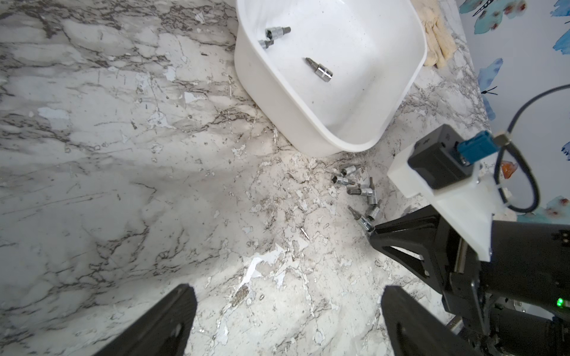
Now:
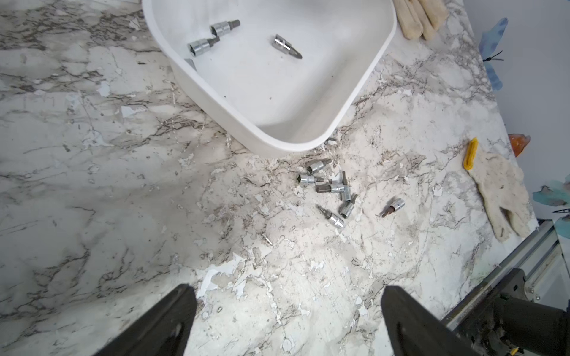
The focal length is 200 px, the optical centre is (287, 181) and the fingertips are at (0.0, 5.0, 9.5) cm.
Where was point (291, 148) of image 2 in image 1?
[342, 145]
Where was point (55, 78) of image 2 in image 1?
[127, 57]
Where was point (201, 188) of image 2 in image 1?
[250, 178]
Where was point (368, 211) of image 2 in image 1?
[389, 217]
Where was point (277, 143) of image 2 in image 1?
[332, 138]
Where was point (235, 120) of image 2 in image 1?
[299, 109]
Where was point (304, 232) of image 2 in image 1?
[336, 230]
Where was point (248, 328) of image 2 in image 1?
[286, 317]
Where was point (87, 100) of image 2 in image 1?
[155, 82]
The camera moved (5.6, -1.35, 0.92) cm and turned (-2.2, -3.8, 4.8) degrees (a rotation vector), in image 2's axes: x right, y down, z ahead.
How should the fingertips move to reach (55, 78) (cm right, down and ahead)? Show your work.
Same point in image 1: (127, 57)
Lens distortion: small
Without the rotation = (127, 57) rotated by (2.2, 3.8, -4.8) degrees = (135, 66)
Shift in x = 135 - 55 = 80 px
Pixels from centre = 135 - 287 = -152 px
Depth = (focal length * move right - pixels from centre * move ahead) / shift = (200 * 5.6 - (-152) * 0.92) / 80 = (1120 - (-139.84)) / 80 = 1259.84 / 80 = 15.7 cm
Right of the camera ~ -18.3 cm
Down from the camera ~ -7.7 cm
Offset = (right, down, depth) - fingertips = (-18.3, -7.7, 15.7) - (0.0, 5.0, 9.5) = (-18.3, -12.7, 6.2) cm
If I closed now, would that point be between the fingertips? no
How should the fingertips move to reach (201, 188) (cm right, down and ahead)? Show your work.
Same point in image 1: (250, 178)
Lens distortion: small
Without the rotation = (250, 178) rotated by (2.2, 3.8, -4.8) degrees = (263, 173)
Shift in x = 263 - 201 = 62 px
Pixels from centre = 263 - 287 = -24 px
Depth = (focal length * move right - pixels from centre * move ahead) / shift = (200 * 5.6 - (-24) * 0.92) / 62 = (1120 - (-22.08)) / 62 = 1142.08 / 62 = 18.4 cm
Right of the camera = (x - centre x) * depth / focal length = (201 - 287) * 18.4 / 200 = -7.9 cm
Down from the camera = (y - centre y) * depth / focal length = (188 - 181) * 18.4 / 200 = 0.6 cm
Offset = (right, down, depth) - fingertips = (-7.9, 0.6, 18.4) - (0.0, 5.0, 9.5) = (-7.9, -4.4, 8.9) cm
If I closed now, would that point be between the fingertips? no
